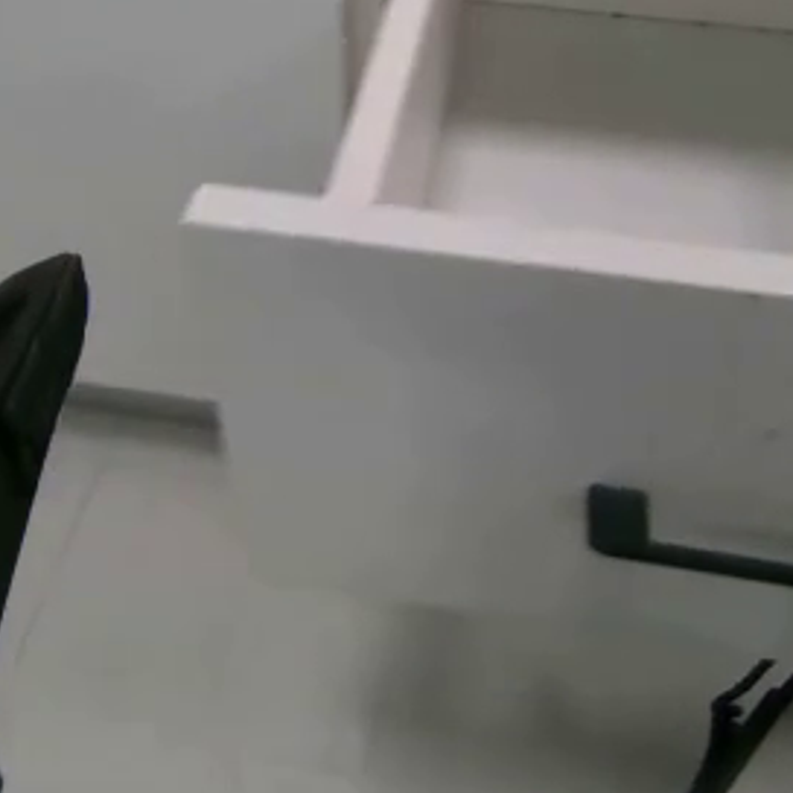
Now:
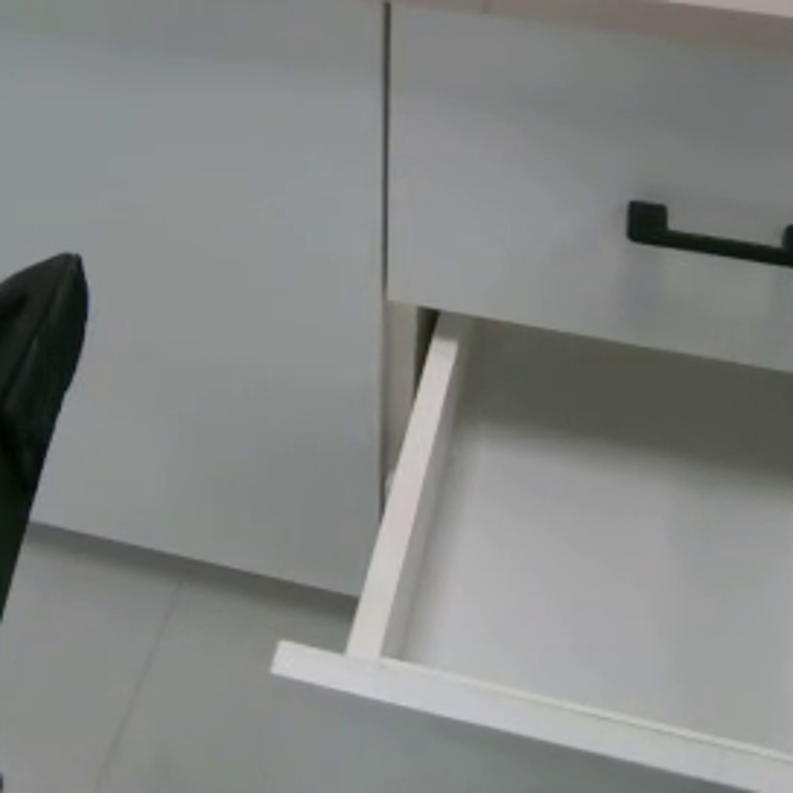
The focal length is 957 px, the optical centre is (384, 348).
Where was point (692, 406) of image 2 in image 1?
[742, 102]
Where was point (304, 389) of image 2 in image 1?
[240, 52]
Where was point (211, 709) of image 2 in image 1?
[155, 576]
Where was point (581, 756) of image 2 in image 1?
[700, 303]
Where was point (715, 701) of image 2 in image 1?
out of view
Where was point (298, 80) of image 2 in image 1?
out of view
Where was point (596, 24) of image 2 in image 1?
out of view
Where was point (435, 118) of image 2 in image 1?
out of view
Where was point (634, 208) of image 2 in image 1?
out of view
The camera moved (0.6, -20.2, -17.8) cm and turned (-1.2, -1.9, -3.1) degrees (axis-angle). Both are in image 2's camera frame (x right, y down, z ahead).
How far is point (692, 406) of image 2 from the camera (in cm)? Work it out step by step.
In image 1: (742, 102)
Lens distortion: small
With the camera's turn undone = (742, 102) rotated by (1.2, 1.9, 3.1) degrees = (794, 98)
Parallax in y = 98 - 406 = -308 px
Pixels from centre = 98 - 348 = -250 px
Depth = (focal length × move down - pixels from centre × move ahead) / parallax = (957 × (-20.2) - (-250) × (-17.8)) / (-308) = (-19331.4 - 4450) / (-308) = -23781.4 / (-308) = 77.2 cm
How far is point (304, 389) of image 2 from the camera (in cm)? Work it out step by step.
In image 1: (240, 52)
Lens distortion: small
With the camera's turn undone = (240, 52) rotated by (1.2, 1.9, 3.1) degrees = (288, 25)
Parallax in y = 25 - 389 = -364 px
Pixels from centre = 25 - 348 = -323 px
Depth = (focal length × move down - pixels from centre × move ahead) / parallax = (957 × (-20.2) - (-323) × (-17.8)) / (-364) = (-19331.4 - 5749.4) / (-364) = -25080.8 / (-364) = 68.9 cm
